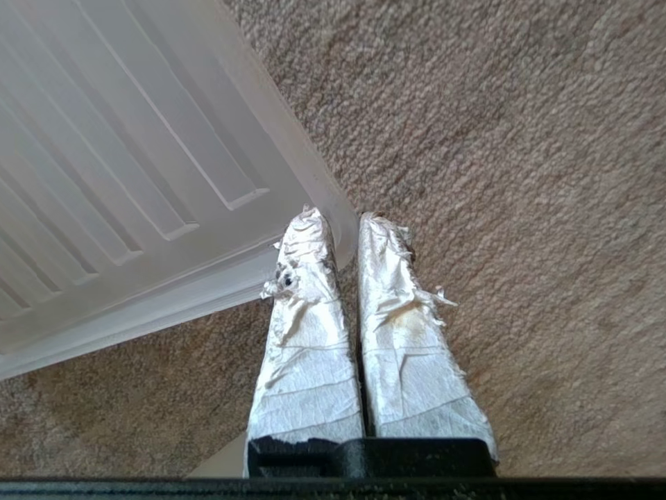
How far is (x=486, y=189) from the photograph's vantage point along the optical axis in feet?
0.751

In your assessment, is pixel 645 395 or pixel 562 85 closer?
pixel 562 85

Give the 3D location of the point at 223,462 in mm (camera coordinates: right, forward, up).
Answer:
(-71, 282, -137)

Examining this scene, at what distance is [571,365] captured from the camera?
25.1 cm

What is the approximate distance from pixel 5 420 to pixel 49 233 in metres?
0.163

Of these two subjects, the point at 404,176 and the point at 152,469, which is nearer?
the point at 404,176

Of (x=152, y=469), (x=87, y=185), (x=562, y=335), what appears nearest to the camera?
(x=87, y=185)

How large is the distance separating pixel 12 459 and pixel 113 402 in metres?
0.098

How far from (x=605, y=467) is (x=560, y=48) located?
0.767ft

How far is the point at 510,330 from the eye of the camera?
0.811 feet

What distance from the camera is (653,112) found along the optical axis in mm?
216

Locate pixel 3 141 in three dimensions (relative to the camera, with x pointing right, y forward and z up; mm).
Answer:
(-156, 199, 51)

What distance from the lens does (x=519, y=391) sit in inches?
10.14

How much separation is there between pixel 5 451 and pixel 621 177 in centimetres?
41.3

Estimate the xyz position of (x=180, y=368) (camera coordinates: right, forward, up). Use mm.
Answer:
(-94, 266, -72)

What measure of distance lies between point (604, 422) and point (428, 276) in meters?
0.133

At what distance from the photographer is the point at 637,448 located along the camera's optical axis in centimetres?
26.2

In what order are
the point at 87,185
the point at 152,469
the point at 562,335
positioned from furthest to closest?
the point at 152,469, the point at 562,335, the point at 87,185

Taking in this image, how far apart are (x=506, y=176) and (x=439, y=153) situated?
3.5 centimetres

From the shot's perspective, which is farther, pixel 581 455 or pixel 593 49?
pixel 581 455

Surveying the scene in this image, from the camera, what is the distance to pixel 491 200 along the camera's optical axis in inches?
9.06

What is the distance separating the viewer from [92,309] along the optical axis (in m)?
0.229

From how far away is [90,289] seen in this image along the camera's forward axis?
225mm
